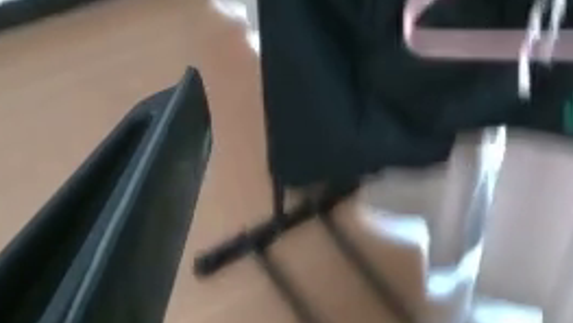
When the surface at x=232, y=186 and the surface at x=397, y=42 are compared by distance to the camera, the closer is the surface at x=397, y=42.
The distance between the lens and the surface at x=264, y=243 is 5 feet.
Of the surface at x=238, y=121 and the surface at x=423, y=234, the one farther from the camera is the surface at x=238, y=121.
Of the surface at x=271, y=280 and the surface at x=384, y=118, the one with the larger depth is the surface at x=271, y=280.
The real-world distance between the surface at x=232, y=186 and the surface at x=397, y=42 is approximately 4 feet.
